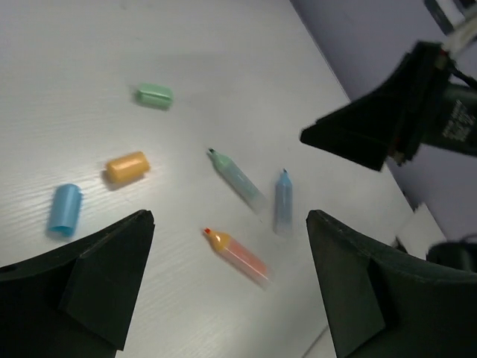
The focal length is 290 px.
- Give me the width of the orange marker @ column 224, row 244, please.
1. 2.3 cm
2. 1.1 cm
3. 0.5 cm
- 1
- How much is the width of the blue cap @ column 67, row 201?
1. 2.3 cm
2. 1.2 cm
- 1
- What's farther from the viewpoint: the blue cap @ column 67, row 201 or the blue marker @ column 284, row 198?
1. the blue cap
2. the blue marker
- 2
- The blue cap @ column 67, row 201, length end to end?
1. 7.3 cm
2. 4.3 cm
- 2
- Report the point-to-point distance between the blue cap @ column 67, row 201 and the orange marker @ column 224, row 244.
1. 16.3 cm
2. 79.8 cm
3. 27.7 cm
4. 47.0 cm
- 1
